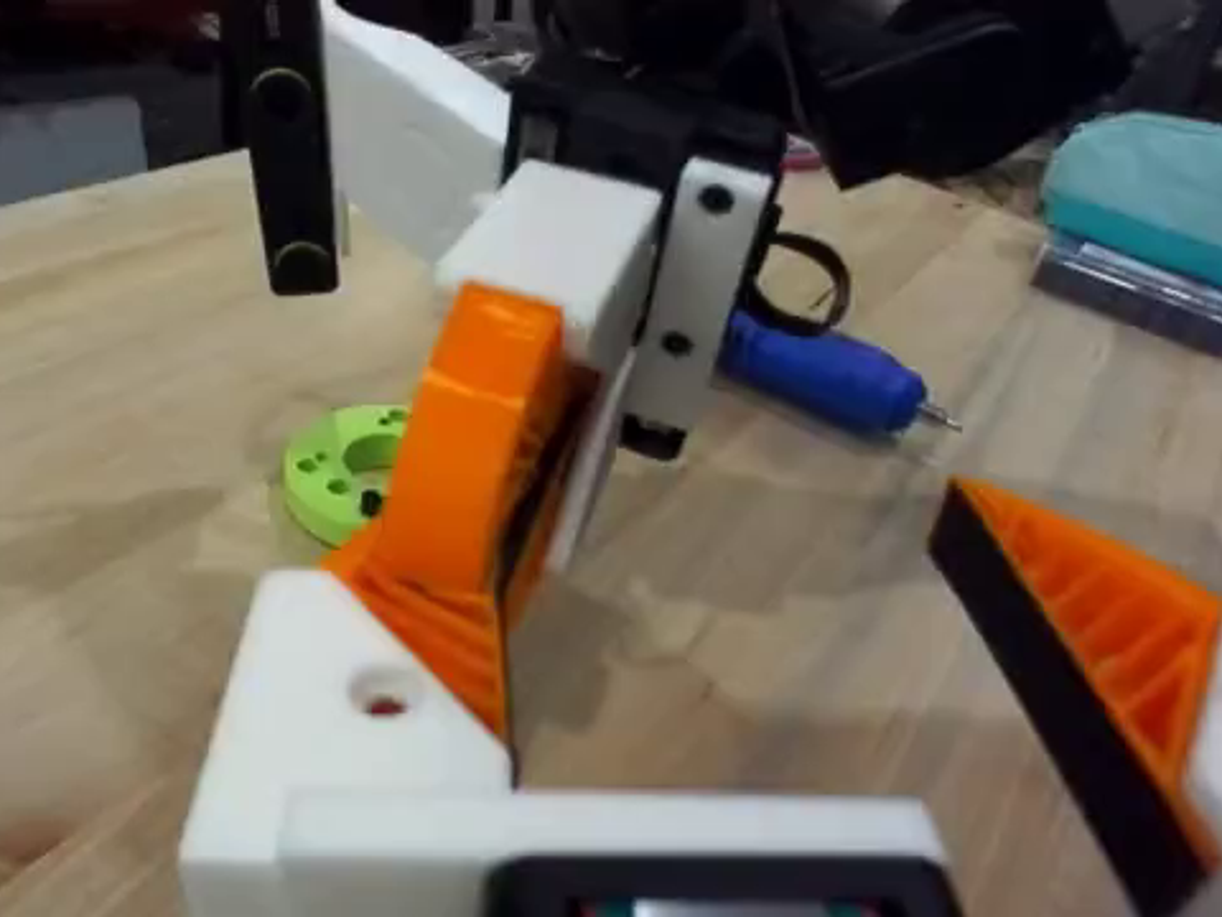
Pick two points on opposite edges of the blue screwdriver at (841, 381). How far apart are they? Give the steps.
Actual size ≈ 4.6 cm
Opposite edges: (825, 419), (859, 343)
Apparent size = √((859 - 825)² + (419 - 343)²) = 83 px
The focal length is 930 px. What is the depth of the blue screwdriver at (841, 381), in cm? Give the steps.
Depth = focal length · actual size / apparent size = 930 · 4.6 / 83 = 51.5 cm
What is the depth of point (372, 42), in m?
0.260
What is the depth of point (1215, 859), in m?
0.100
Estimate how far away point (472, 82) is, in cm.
25.2
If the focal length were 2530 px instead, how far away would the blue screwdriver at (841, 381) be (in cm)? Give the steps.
Depth = focal length · actual size / apparent size = 2530 · 4.6 / 83 = 140.2 cm
